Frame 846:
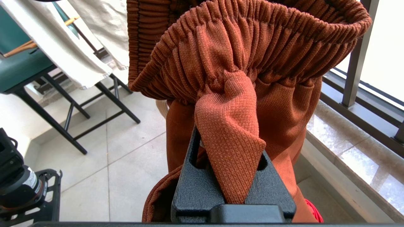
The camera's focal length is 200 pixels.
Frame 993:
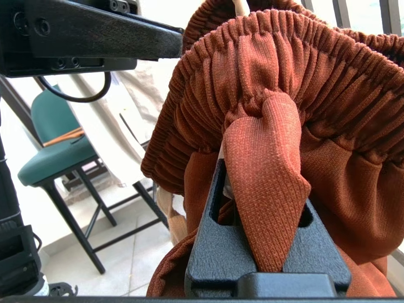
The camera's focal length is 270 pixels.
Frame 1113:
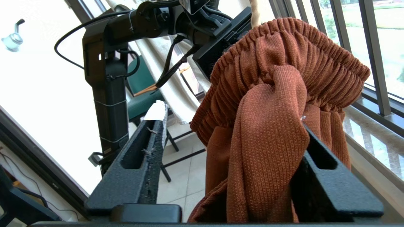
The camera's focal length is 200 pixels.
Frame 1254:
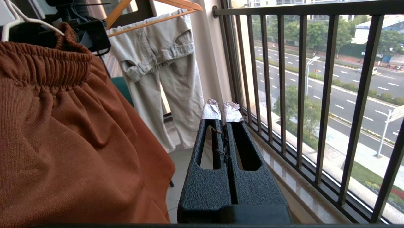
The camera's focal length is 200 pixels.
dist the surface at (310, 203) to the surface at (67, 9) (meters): 1.170
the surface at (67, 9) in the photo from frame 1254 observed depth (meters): 0.391
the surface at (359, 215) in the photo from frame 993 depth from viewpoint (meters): 0.118
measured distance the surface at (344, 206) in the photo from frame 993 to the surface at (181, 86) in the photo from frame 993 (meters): 0.090
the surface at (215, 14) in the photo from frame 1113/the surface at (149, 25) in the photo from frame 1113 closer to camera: surface at (215, 14) in the photo from frame 1113
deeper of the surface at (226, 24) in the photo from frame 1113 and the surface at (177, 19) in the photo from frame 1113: surface at (177, 19) in the photo from frame 1113
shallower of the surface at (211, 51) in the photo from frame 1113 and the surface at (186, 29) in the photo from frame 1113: surface at (211, 51) in the photo from frame 1113
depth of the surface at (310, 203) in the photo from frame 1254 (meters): 0.987
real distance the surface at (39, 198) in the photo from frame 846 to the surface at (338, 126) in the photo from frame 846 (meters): 0.793
